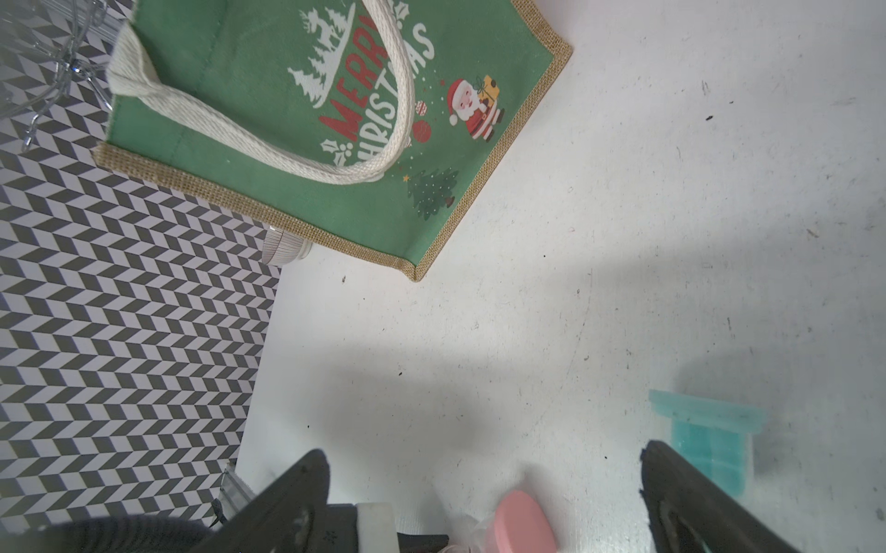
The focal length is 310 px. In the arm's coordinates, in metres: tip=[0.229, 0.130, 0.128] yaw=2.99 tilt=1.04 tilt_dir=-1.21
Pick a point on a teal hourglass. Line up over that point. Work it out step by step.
Teal hourglass: pixel (710, 432)
Going straight down, the gripper lands at: (605, 447)
Gap right in the image: about 0.053 m
Gap up in the image: about 0.008 m
Image right, in the arm's axes = (cos(yaw), sin(yaw)) = (cos(2.99), sin(2.99)) = (-0.989, 0.151)
Image up, in the arm's axes = (-sin(yaw), cos(yaw)) = (-0.151, -0.989)
Move = gap right * image right + gap up * image up = 0.053 * (-0.989, 0.151) + 0.008 * (-0.151, -0.989) = (-0.054, 0.000) m
New position = tip + move = (0.229, 0.130) + (-0.054, 0.000) = (0.175, 0.130) m
Length of the move = sqrt((-0.054)^2 + 0.000^2) = 0.054 m
Lined up to begin with (within 0.02 m)? 0.054 >= 0.02, so no
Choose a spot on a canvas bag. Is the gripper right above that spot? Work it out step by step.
Canvas bag: pixel (269, 97)
Going straight down, the gripper lands at: (605, 447)
Gap right in the image: about -0.116 m
Gap up in the image: about 0.188 m
Image right, in the arm's axes = (cos(yaw), sin(yaw)) = (cos(2.99), sin(2.99)) = (-0.989, 0.151)
Image up, in the arm's axes = (-sin(yaw), cos(yaw)) = (-0.151, -0.989)
Move = gap right * image right + gap up * image up = -0.116 * (-0.989, 0.151) + 0.188 * (-0.151, -0.989) = (0.086, -0.203) m
New position = tip + move = (0.229, 0.130) + (0.086, -0.203) = (0.315, -0.073) m
Length of the move = sqrt(0.086^2 + (-0.203)^2) = 0.220 m
Lined up (within 0.02 m)? 0.220 >= 0.02, so no
